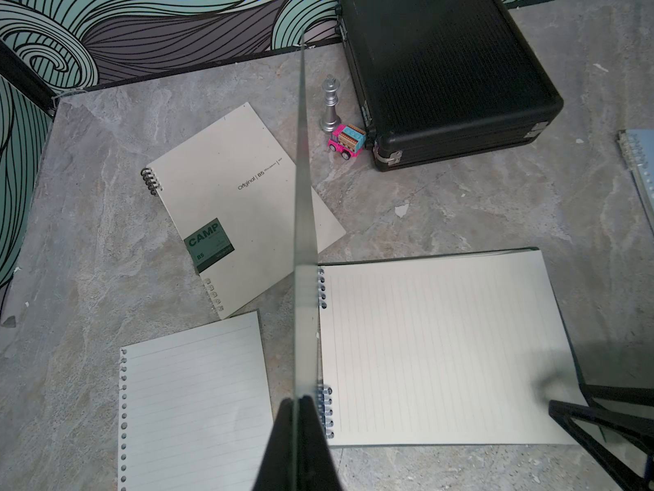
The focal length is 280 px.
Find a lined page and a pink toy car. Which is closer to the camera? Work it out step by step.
Lined page: pixel (193, 391), depth ≈ 31.5 cm
Pink toy car: pixel (346, 142), depth ≈ 36.7 cm
Depths: 31.5 < 36.7
Answer: lined page
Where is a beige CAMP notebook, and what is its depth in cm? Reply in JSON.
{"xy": [226, 176], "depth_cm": 40.3}
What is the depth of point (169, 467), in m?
0.29
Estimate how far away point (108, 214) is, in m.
0.41
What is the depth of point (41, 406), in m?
0.33
